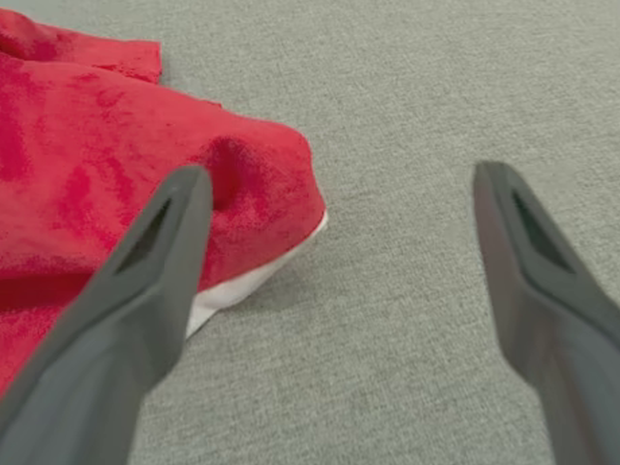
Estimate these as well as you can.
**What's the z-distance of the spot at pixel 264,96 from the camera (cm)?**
Roughly 31.5 cm.

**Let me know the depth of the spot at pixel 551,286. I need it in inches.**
I'd estimate 3.3 in.

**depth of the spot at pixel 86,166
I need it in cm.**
22.7 cm from the camera.

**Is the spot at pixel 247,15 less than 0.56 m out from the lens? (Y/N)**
Y

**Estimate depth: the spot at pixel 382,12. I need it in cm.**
The depth is 37.5 cm.

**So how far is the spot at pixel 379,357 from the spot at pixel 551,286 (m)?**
I'd say 0.142 m.

